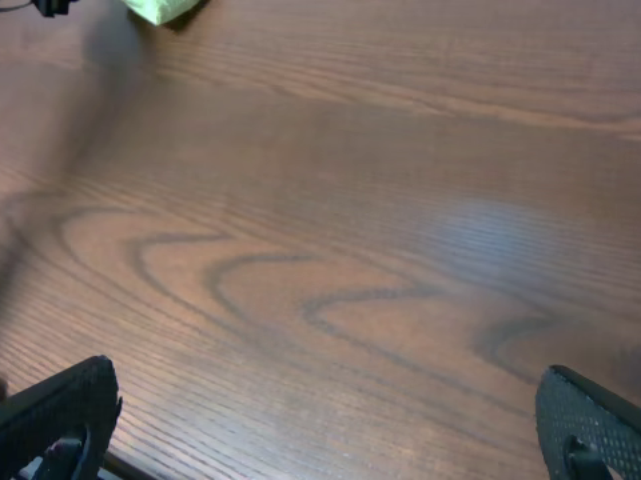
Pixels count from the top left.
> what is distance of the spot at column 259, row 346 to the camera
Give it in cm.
approx. 35cm
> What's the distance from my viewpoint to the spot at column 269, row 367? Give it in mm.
approx. 343mm
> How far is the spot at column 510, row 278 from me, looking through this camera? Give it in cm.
approx. 33cm
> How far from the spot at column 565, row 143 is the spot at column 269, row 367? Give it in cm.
approx. 32cm
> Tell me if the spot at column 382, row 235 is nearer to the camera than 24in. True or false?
true
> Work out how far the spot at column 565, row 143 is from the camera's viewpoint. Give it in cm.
approx. 38cm
